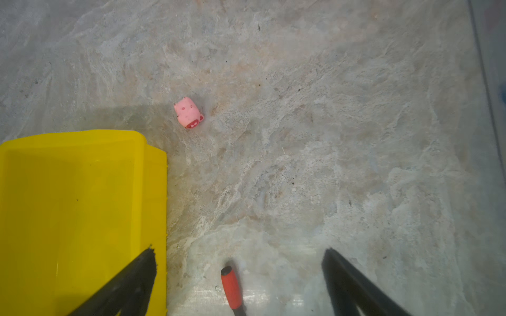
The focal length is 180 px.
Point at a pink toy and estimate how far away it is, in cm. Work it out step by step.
Location: (190, 116)
Endpoints: (179, 101), (196, 126)
Size in the image = √((196 - 179)² + (126 - 101)²) = 30 px
Actual size ≈ 4.2 cm
Depth = focal length × actual size / size in the image = 180 × 4.2 / 30 = 25.2 cm
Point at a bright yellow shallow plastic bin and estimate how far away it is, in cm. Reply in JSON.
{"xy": [83, 183], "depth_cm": 26.6}
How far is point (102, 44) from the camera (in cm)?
30.3
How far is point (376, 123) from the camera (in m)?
0.250
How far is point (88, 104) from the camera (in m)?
0.289
